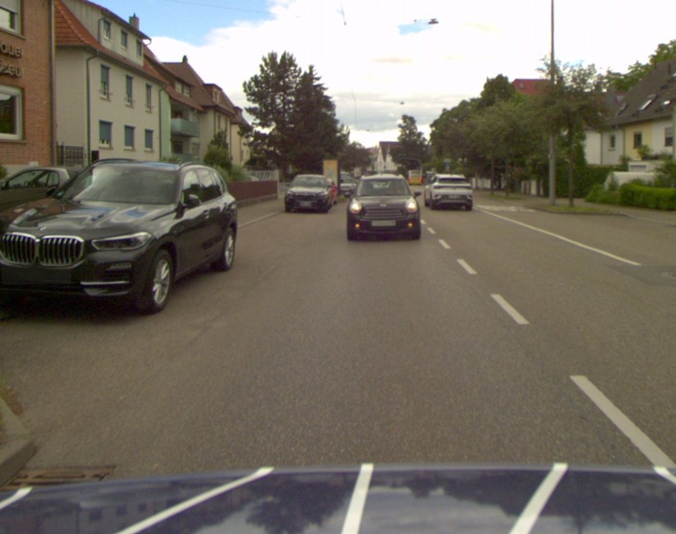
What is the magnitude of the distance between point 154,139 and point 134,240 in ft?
108

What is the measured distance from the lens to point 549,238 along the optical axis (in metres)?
14.9

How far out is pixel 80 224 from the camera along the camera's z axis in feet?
21.3

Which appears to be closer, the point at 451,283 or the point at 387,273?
the point at 451,283

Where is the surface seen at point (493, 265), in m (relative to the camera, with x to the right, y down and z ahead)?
(2.89, -0.05, 10.56)

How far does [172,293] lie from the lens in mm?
8398

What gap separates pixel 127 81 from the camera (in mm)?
31479

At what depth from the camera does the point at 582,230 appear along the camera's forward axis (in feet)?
57.7

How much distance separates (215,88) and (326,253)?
159ft

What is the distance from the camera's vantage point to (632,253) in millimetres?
12249

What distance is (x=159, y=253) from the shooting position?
6.52 metres

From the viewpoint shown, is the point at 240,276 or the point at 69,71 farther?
the point at 69,71

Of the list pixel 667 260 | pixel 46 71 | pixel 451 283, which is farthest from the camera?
pixel 46 71

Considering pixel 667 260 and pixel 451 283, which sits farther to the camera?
pixel 667 260

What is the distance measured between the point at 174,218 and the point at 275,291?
6.51 feet

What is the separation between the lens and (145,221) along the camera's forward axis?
22.5ft

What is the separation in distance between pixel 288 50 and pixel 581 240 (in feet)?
135

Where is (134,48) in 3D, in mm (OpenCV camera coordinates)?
(-12018, -12880, 32815)

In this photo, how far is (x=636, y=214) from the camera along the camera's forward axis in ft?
74.4

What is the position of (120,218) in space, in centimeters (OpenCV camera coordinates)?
(-263, -63, 712)

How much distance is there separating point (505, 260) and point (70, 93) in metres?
23.4

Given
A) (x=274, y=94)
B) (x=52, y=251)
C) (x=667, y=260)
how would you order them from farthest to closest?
(x=274, y=94)
(x=667, y=260)
(x=52, y=251)

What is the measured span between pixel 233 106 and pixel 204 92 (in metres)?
15.4
